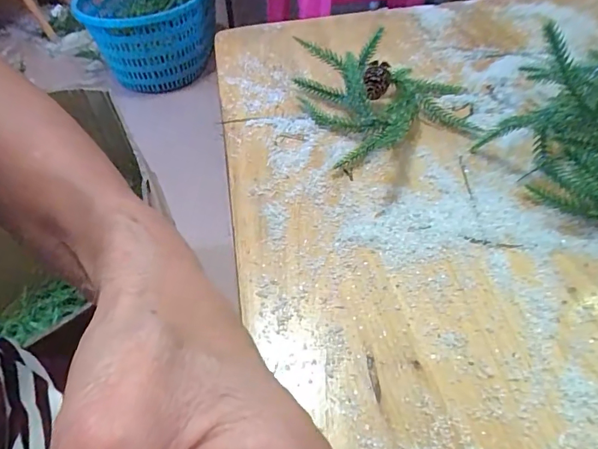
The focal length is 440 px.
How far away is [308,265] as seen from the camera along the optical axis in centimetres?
25.0

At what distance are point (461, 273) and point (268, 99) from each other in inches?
8.16

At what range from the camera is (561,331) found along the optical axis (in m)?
0.214

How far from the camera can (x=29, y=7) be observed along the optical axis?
1989 millimetres

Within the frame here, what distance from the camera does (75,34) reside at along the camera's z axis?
2.183 m

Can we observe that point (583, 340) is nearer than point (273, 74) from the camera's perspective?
Yes

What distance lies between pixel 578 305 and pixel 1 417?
0.308 m

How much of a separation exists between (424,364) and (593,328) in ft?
0.287

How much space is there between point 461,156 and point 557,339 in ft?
0.445

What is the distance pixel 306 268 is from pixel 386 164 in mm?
100

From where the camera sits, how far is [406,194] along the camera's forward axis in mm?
279

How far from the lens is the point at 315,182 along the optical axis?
290 millimetres

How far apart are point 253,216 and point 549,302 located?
172 millimetres

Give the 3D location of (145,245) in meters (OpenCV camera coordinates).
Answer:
(-0.053, 0.007, 0.150)

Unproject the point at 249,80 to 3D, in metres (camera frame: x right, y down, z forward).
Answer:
(-0.043, -0.125, 0.378)

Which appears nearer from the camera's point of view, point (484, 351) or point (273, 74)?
point (484, 351)

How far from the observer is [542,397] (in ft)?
0.637

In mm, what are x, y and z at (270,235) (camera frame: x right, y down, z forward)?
(-17, 6, 265)

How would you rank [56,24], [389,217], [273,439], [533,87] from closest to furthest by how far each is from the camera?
1. [273,439]
2. [389,217]
3. [533,87]
4. [56,24]

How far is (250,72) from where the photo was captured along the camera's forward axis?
383mm

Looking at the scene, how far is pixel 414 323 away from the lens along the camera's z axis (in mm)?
222

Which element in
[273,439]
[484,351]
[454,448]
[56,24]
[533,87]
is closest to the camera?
[273,439]

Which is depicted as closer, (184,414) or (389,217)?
(184,414)
